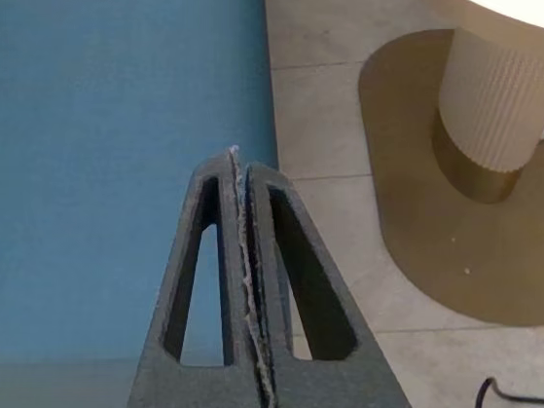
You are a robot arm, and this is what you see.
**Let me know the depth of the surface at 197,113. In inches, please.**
29.8 in

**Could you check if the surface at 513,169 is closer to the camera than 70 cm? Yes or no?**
No

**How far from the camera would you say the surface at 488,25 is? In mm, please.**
397 mm

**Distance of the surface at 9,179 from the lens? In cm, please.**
70.7 cm

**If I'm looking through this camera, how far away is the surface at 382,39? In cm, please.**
142.6 cm

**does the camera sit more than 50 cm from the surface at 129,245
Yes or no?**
Yes

